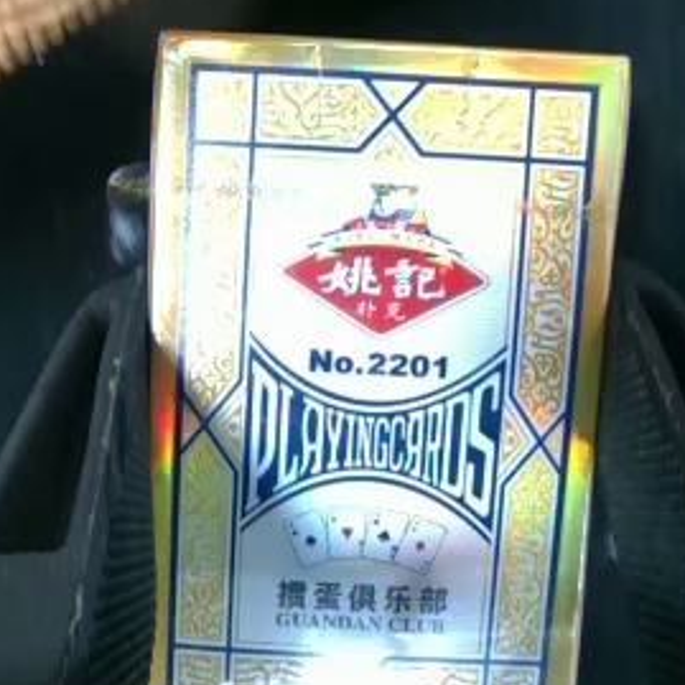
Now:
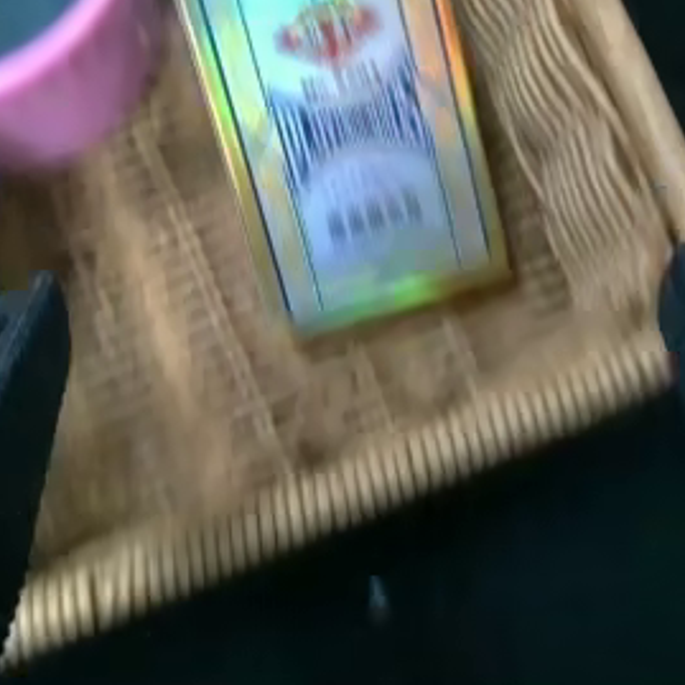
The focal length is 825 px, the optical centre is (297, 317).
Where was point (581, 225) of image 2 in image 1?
out of view
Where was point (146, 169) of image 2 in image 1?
out of view
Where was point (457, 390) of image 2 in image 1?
out of view
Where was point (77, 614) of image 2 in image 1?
out of view
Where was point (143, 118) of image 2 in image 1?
out of view
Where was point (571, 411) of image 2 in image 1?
out of view
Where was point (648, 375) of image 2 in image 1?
out of view
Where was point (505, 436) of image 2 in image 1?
out of view
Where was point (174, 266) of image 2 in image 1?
out of view
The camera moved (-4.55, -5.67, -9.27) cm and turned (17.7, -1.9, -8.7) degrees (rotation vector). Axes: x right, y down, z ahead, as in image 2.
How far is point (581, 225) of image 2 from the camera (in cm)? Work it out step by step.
In image 1: out of view, so can't triangulate
Depth by eye ≈ 19.3 cm
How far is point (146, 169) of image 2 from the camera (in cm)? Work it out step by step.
In image 1: out of view, so can't triangulate
Depth by eye ≈ 22.4 cm
